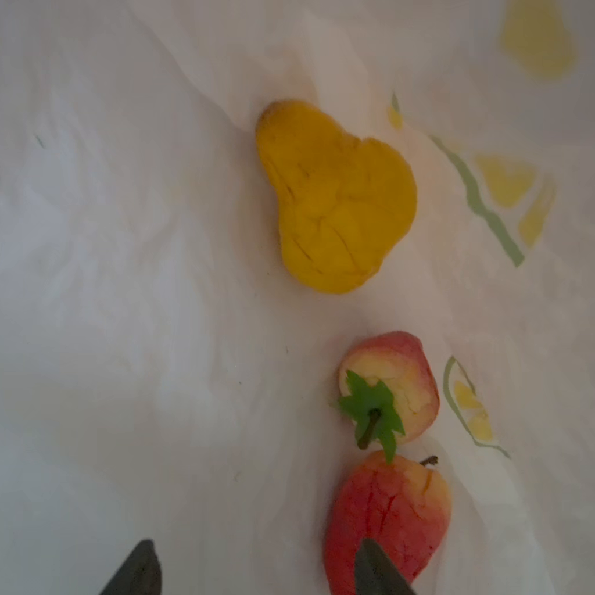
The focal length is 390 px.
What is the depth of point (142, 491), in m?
0.15
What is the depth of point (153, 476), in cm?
15.2
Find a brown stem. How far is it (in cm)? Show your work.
Location: (375, 412)
Edges: (361, 449), (377, 409)
Apparent span = sqrt((377 - 361)**2 + (449 - 409)**2) = 43 px
Real span ~ 2.3 cm
Distance from the camera = focal length * real span / apparent span = 390 * 2.3 / 43 = 20.9 cm
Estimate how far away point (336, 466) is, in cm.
21.6
